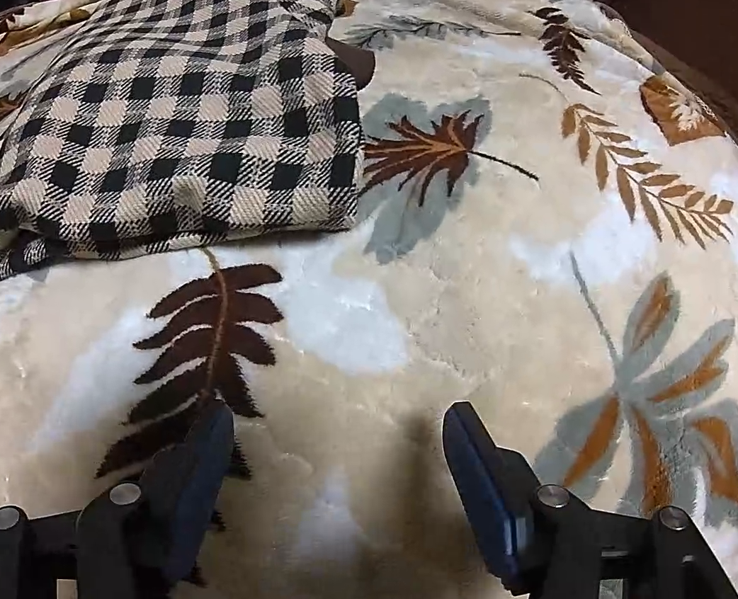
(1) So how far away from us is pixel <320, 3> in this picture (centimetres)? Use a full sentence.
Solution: The depth of pixel <320, 3> is 23.3 cm.
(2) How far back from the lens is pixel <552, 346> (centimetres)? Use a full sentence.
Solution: Pixel <552, 346> is at a depth of 16.0 cm.
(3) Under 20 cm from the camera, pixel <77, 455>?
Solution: Yes.
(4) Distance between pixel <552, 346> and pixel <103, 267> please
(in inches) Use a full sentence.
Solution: As the crow flies, pixel <552, 346> to pixel <103, 267> is 7.6 in.
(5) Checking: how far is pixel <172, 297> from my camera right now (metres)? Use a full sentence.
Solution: Pixel <172, 297> sits 0.164 m from the camera.
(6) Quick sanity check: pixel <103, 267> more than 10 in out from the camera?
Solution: No.
